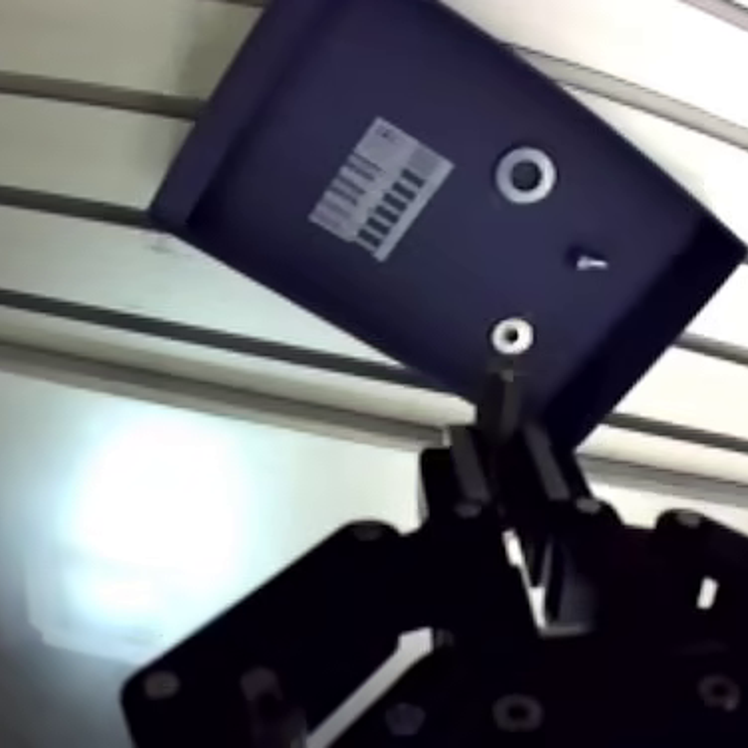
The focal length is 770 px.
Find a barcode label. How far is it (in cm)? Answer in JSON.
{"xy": [384, 186], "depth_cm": 29.3}
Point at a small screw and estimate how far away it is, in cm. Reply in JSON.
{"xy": [591, 255], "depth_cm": 30.8}
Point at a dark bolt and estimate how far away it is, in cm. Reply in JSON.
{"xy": [508, 398], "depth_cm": 16.8}
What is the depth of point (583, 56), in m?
0.27
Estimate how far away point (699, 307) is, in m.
0.29
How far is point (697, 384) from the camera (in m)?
0.35
